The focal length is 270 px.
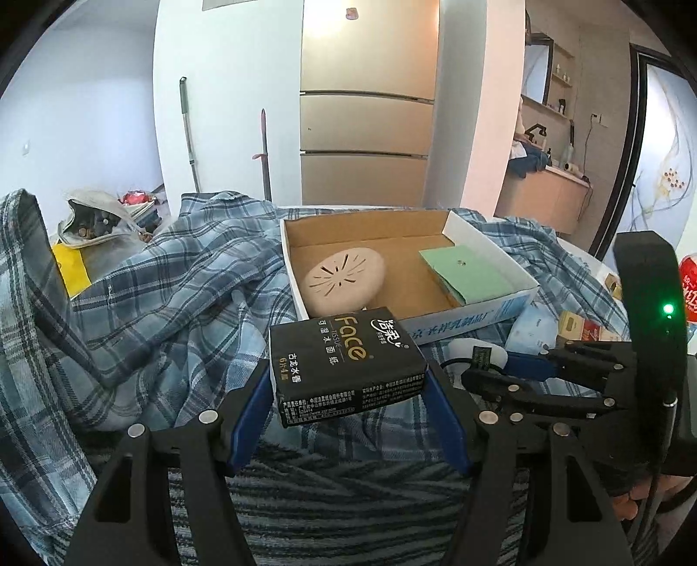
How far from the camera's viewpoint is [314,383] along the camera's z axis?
0.097 meters

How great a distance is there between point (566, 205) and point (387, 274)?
1.718 metres

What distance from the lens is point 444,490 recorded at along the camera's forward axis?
0.107 metres

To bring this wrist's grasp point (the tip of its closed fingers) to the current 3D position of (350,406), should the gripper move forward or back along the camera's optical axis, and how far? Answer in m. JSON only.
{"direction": "back", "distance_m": 0.030}

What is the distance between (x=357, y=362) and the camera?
106mm

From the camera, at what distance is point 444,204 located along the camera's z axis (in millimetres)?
1376

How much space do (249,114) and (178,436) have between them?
5.230ft

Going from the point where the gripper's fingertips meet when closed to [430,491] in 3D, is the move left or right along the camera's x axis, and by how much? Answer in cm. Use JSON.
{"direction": "right", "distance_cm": 4.3}

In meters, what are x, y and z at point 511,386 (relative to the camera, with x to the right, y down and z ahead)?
(0.097, 0.055, 0.131)

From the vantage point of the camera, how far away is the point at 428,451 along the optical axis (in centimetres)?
13.9

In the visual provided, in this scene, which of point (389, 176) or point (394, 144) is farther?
point (389, 176)

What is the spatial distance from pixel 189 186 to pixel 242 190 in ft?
1.183

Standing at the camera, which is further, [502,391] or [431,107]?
[431,107]

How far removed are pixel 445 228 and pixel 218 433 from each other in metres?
0.380

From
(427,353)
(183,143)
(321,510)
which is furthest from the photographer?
(183,143)

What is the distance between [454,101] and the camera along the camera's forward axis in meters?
1.059

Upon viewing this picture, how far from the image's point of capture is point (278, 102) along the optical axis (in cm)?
115.1

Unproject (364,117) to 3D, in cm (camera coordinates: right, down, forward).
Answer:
(6.3, -66.6, 85.4)

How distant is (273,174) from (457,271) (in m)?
1.465

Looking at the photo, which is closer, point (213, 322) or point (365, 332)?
point (365, 332)

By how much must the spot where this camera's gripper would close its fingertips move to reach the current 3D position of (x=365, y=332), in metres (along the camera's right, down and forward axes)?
(0.008, -0.017, -0.010)

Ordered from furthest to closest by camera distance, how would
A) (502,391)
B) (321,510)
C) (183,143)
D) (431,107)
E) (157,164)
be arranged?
(157,164) → (183,143) → (431,107) → (502,391) → (321,510)

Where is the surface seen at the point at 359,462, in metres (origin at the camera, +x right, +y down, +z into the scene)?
(0.007, 0.098, 0.133)

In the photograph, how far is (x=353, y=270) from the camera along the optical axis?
0.742 ft

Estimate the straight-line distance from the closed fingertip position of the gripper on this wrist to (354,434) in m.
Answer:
0.058

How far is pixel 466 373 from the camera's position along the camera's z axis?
17.1 cm

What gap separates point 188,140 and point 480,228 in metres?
1.610
